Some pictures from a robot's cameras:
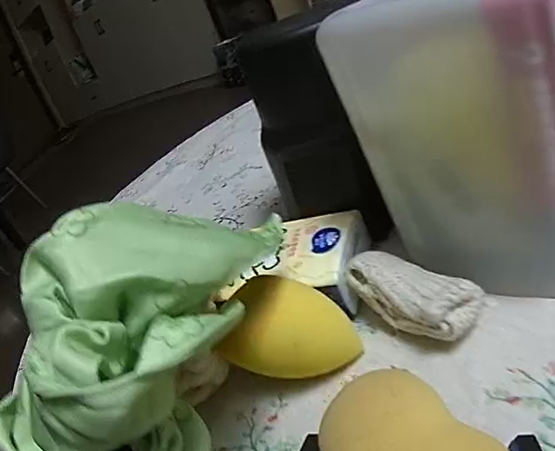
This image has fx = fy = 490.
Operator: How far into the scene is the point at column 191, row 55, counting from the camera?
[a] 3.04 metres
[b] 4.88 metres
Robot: [a]
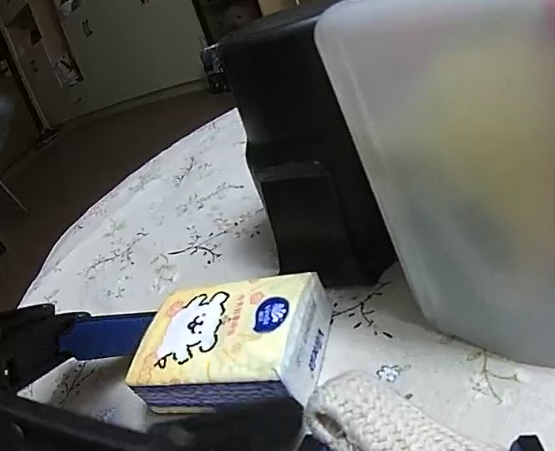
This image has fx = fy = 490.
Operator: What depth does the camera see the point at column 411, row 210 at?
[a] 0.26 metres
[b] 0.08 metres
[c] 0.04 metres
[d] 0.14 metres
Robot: [d]
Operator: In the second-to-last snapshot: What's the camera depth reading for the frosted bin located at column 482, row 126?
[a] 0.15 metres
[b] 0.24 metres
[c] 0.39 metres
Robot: [a]
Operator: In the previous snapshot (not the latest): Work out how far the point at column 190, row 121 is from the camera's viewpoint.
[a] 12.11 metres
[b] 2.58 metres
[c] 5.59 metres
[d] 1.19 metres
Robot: [b]
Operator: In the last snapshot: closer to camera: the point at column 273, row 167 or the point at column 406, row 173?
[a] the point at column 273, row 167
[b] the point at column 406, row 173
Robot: [b]
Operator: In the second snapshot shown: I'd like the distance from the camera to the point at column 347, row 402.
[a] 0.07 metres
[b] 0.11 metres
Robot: [b]
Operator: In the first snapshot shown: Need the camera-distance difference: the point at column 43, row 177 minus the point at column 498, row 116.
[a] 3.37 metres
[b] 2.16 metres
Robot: [a]
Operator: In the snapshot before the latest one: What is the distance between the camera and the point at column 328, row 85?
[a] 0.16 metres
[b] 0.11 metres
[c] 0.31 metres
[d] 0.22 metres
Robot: [d]
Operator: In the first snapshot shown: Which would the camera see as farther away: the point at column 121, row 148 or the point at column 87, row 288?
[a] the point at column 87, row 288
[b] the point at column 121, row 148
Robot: [b]
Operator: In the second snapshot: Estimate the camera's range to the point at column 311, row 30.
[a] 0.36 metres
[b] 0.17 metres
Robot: [b]
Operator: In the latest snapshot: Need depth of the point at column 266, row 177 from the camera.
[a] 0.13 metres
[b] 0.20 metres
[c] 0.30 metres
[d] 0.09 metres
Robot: [b]
